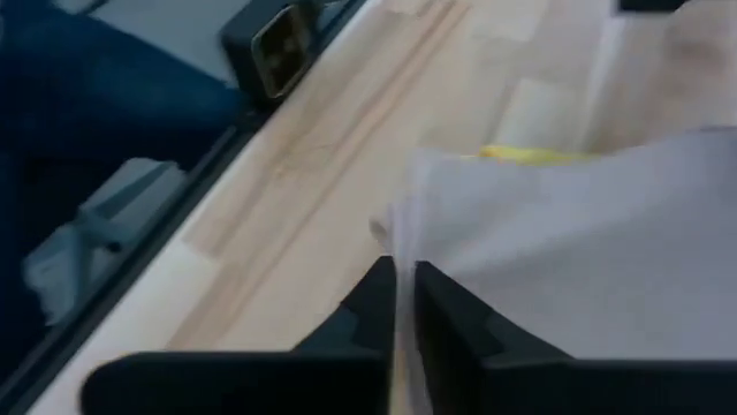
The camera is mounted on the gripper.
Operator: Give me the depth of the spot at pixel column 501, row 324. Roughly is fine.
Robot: The depth is 7 centimeters.
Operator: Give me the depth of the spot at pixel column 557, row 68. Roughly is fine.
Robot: The depth is 26 centimeters.
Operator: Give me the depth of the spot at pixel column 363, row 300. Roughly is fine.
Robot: The depth is 8 centimeters.
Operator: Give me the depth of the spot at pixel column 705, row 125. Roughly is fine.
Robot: The depth is 23 centimeters.
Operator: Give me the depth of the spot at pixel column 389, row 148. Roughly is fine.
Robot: The depth is 23 centimeters.
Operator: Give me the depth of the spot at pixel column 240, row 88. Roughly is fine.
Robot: The depth is 24 centimeters.
